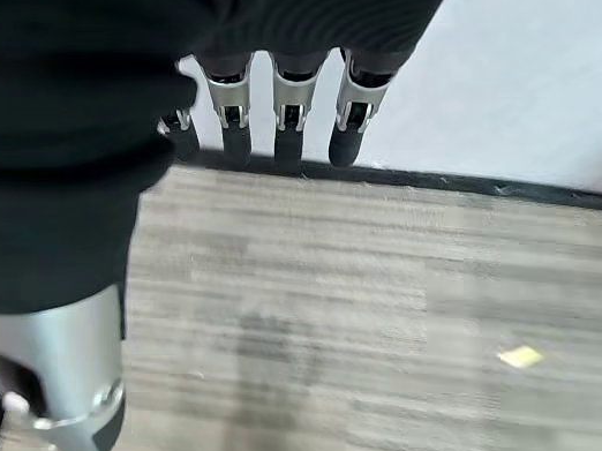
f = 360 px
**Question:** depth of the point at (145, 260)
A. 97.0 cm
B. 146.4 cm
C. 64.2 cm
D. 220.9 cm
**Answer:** C.

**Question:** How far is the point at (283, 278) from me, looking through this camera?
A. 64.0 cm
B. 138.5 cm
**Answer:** A.

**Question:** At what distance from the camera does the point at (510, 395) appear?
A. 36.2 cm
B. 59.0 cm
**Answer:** B.

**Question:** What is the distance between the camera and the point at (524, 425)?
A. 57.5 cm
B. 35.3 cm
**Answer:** A.

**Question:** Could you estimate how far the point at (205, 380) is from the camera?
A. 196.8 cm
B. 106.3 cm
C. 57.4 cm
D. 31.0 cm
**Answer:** C.

